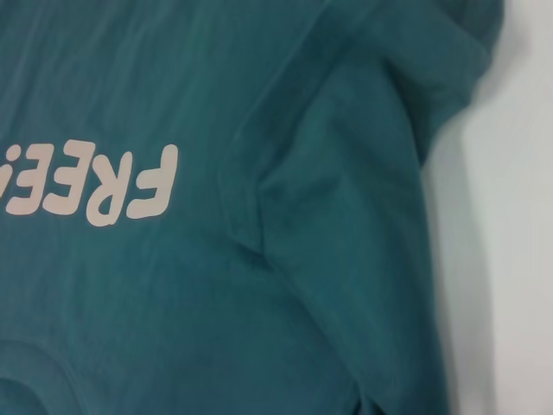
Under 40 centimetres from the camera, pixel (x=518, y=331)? yes
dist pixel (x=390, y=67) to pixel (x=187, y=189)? 138 millimetres
